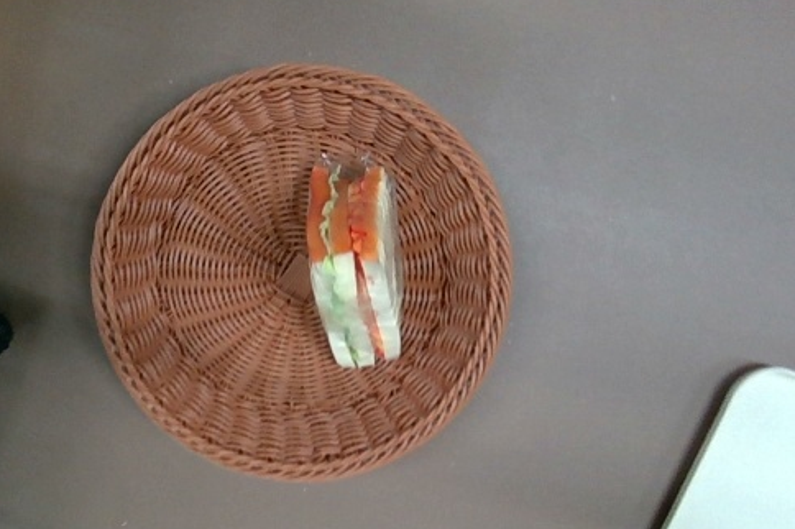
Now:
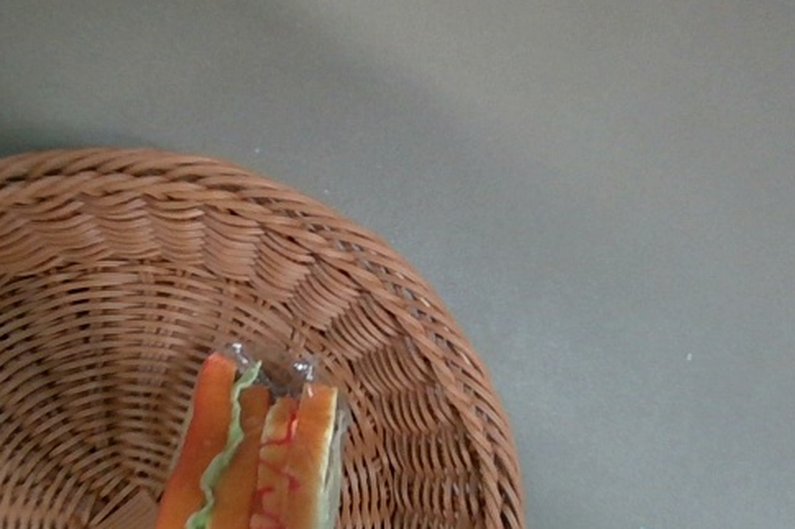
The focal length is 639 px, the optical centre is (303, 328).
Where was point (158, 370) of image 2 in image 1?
[289, 186]
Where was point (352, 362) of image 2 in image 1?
[392, 156]
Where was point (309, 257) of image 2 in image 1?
[348, 99]
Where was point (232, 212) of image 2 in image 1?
[304, 87]
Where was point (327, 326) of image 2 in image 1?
[372, 138]
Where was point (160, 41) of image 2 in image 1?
[242, 11]
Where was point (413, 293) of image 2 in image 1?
[406, 101]
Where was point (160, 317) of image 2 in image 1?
[283, 159]
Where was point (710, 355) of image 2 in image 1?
[627, 93]
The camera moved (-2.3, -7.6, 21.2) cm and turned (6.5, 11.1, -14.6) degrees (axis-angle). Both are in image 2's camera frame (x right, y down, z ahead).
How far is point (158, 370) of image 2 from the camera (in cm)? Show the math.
In image 1: (289, 186)
Lens distortion: small
Corrected for the turn = (289, 186) rotated by (-6.5, -11.1, 14.6) degrees = (193, 243)
Disparity in y = 243 - 370 = -127 px
Pixels from centre = 243 - 328 = -85 px
Depth = (focal length * move down - pixels from centre * move ahead) / disparity = (639 * (-7.6) - (-85) * 21.2) / (-127) = (-4856.4 - (-1802)) / (-127) = -3054.4 / (-127) = 24.1 cm
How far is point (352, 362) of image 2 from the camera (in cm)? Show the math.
In image 1: (392, 156)
Lens distortion: small
Corrected for the turn = (392, 156) rotated by (-6.5, -11.1, 14.6) degrees = (298, 244)
Disparity in y = 244 - 362 = -118 px
Pixels from centre = 244 - 328 = -84 px
Depth = (focal length * move down - pixels from centre * move ahead) / disparity = (639 * (-7.6) - (-84) * 21.2) / (-118) = (-4856.4 - (-1780.8)) / (-118) = -3075.6 / (-118) = 26.1 cm
